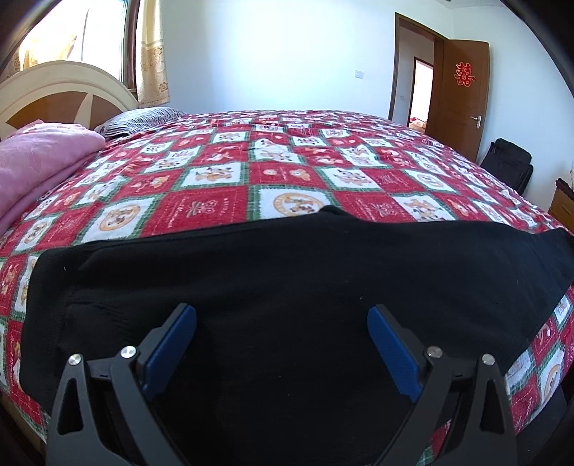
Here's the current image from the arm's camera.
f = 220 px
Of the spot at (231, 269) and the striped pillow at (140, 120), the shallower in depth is the spot at (231, 269).
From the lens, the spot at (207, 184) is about 9.5 inches away.
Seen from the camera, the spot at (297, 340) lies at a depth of 3.9 inches.
